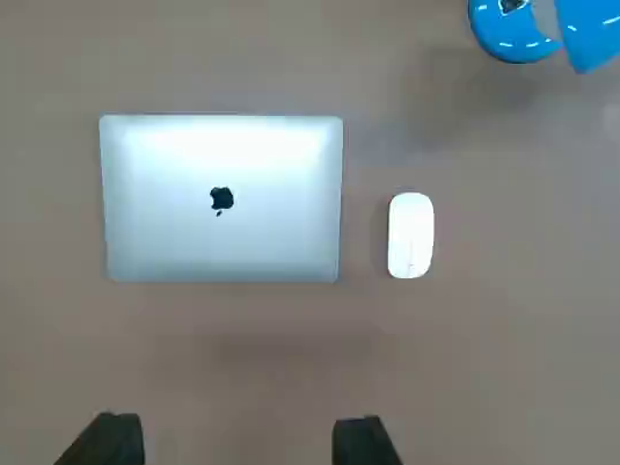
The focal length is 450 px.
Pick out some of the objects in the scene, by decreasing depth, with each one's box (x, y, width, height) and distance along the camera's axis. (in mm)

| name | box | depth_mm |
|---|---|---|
| white computer mouse | [387, 192, 48, 86] | 578 |
| silver laptop | [100, 115, 243, 167] | 574 |
| blue plastic object | [469, 0, 92, 64] | 536 |

